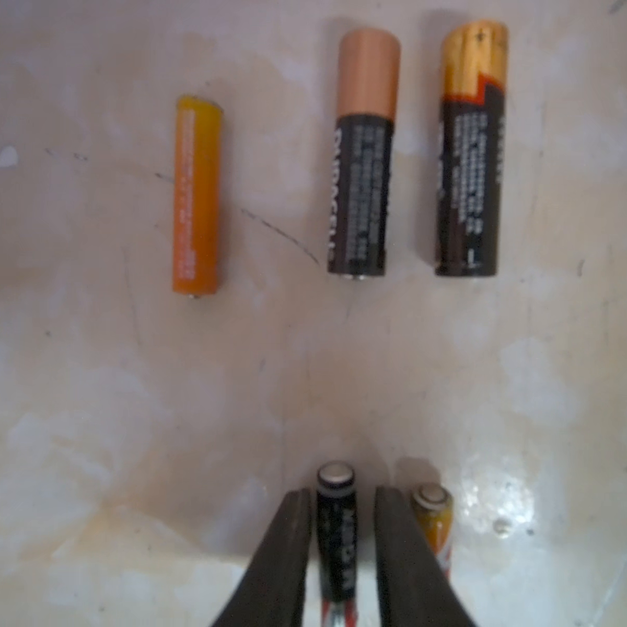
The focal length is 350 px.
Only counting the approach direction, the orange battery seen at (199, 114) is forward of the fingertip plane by 29 mm.
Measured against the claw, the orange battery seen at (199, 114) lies left.
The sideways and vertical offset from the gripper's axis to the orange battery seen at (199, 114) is 32 mm left and 89 mm up.
